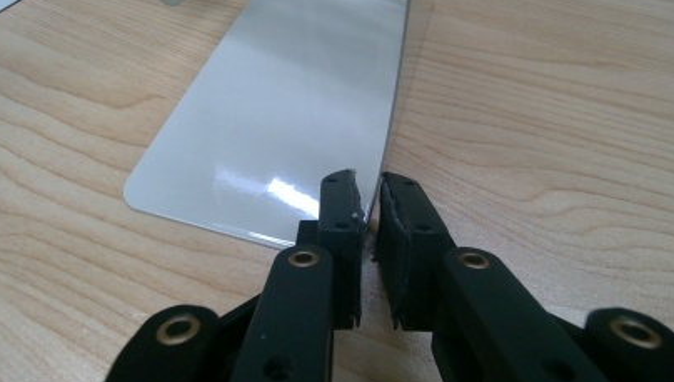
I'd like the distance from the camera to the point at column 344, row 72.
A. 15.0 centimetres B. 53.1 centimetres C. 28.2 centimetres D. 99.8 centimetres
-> A. 15.0 centimetres
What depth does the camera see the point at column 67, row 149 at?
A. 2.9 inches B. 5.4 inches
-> B. 5.4 inches
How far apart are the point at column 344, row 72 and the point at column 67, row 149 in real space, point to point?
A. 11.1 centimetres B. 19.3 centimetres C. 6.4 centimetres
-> A. 11.1 centimetres
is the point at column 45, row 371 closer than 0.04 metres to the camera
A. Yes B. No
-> B. No
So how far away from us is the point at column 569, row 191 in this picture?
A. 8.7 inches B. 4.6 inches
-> B. 4.6 inches
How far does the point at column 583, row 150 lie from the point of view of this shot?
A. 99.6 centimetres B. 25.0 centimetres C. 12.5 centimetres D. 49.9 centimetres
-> C. 12.5 centimetres
